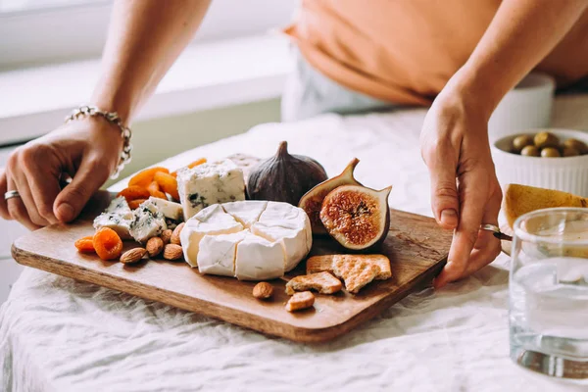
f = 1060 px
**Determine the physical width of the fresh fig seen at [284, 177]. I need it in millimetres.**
57

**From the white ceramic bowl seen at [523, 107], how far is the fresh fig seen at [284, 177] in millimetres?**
299

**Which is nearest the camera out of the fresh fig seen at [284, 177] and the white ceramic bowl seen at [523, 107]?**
fresh fig

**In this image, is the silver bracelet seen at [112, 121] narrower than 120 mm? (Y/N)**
Y.

